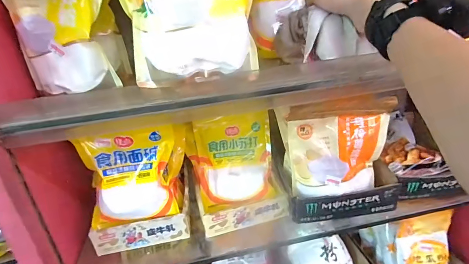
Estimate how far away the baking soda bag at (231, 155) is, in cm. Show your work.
Opposite edges: (223, 116), (238, 206)
Real span ≈ 17.2 cm
Span in the image = sqrt((238 - 223)^2 + (206 - 116)^2) = 91 px
Focal length ≈ 290 px
Depth = focal length * real span / span in the image = 290 * 17.2 / 91 = 54.8 cm
